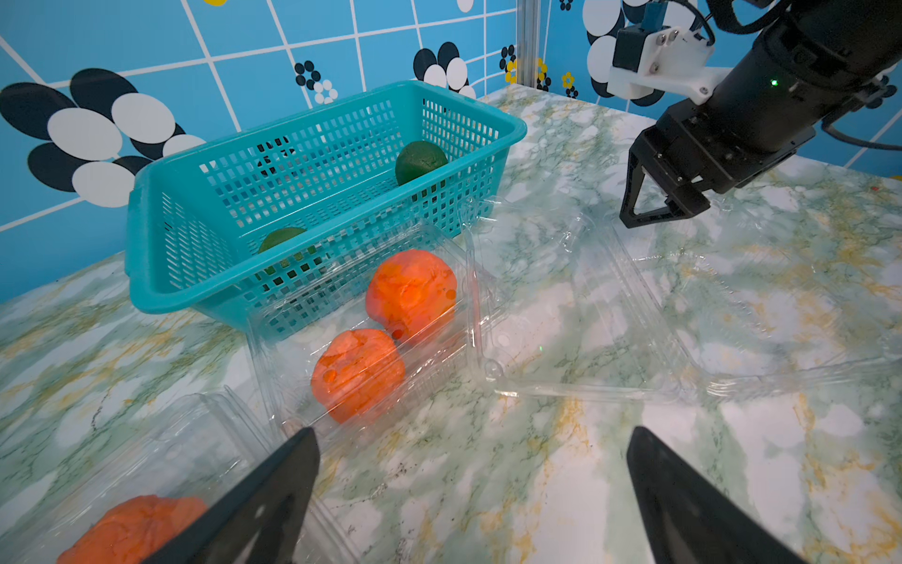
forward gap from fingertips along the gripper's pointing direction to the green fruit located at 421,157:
34 centimeters
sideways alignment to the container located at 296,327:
left by 16 centimeters
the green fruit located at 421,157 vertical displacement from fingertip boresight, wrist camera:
up by 2 centimeters
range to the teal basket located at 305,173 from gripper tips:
44 centimeters
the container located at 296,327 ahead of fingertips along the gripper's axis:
18 centimeters
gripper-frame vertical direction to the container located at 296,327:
down
